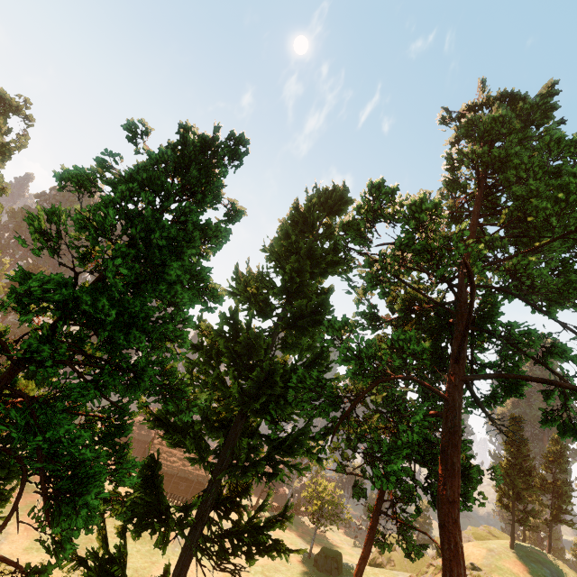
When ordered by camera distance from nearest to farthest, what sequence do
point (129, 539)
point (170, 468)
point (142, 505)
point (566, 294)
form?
point (142, 505) < point (566, 294) < point (129, 539) < point (170, 468)

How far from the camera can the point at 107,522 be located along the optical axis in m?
33.3

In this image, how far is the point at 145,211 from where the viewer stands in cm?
804

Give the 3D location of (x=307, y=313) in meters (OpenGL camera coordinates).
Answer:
(1.12, -1.43, -16.61)

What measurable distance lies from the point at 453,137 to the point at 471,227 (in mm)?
11449

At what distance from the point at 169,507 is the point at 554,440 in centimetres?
5933

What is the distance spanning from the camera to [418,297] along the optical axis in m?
23.4

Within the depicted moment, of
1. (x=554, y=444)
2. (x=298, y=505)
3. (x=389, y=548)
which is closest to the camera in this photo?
(x=389, y=548)

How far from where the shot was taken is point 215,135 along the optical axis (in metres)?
9.71

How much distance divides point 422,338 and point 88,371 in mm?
19196

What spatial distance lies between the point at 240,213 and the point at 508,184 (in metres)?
15.3

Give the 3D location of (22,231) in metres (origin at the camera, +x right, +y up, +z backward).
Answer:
(-65.97, 14.18, -71.44)

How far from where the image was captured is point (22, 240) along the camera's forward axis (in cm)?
546

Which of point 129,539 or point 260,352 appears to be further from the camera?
point 129,539

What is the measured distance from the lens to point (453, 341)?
571 inches

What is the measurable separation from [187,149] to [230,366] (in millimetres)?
9453

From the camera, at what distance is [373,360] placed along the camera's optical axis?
12.9m

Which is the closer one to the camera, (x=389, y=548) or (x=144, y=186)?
(x=144, y=186)

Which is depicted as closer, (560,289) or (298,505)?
(560,289)

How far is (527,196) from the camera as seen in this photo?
48.5 ft

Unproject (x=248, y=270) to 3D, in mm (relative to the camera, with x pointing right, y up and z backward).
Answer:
(-2460, 1078, -17688)

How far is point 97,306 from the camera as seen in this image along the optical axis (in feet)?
20.0

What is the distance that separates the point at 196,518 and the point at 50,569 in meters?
8.79
